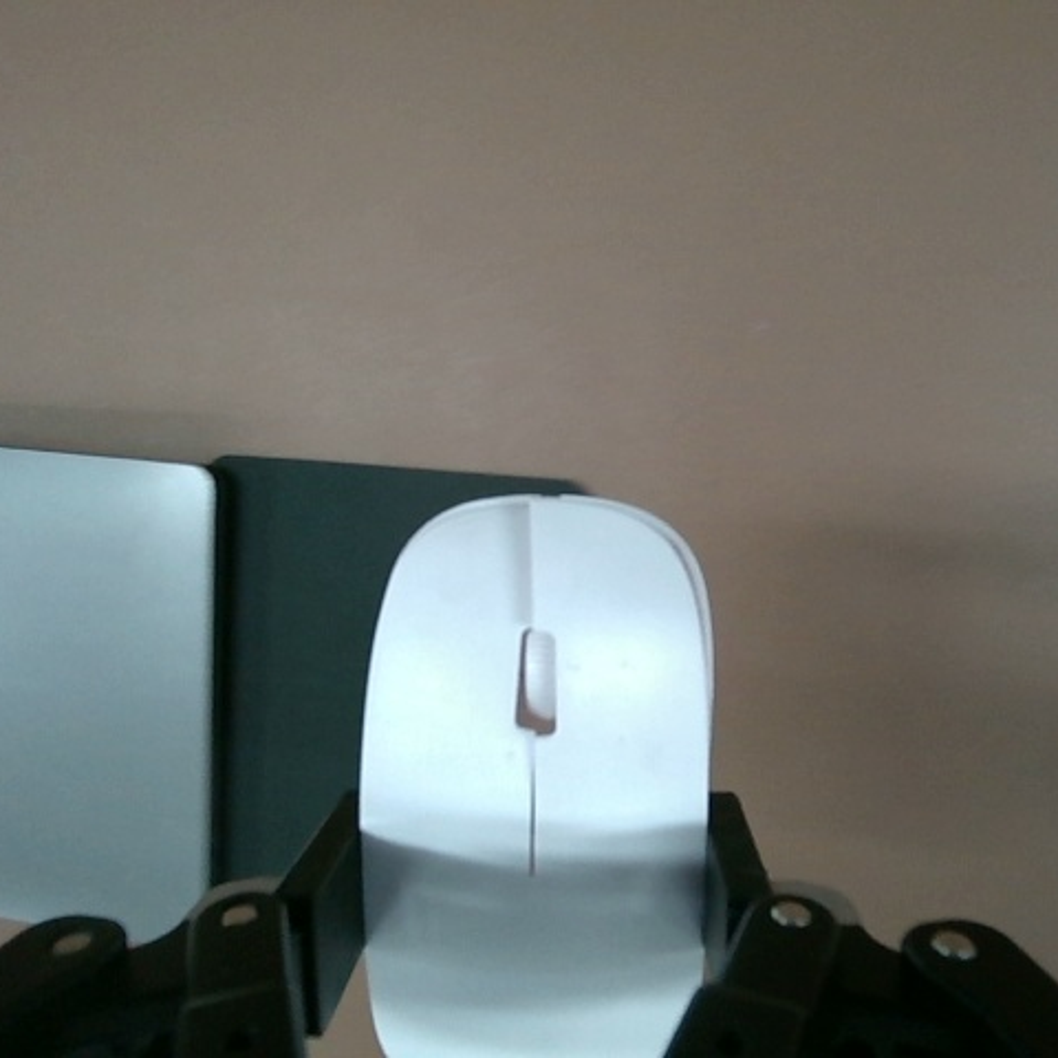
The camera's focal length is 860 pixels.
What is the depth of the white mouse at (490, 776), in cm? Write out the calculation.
Real size ~ 5.3 cm
Opposite edges: (362, 776), (706, 776)
Size in the image = 706 - 362 = 344 px
Distance from the camera = focal length * real size / size in the image = 860 * 5.3 / 344 = 13.2 cm
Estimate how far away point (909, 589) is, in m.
0.314
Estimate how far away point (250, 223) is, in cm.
33.8
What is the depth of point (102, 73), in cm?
34.1
